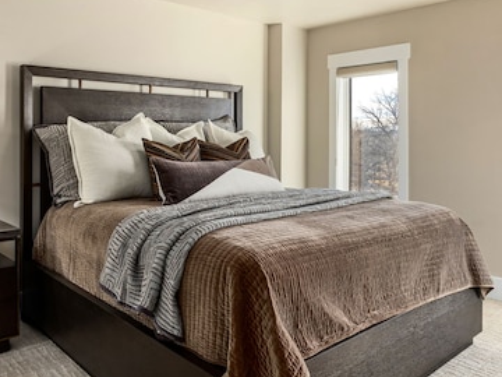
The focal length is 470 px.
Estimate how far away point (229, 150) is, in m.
3.41
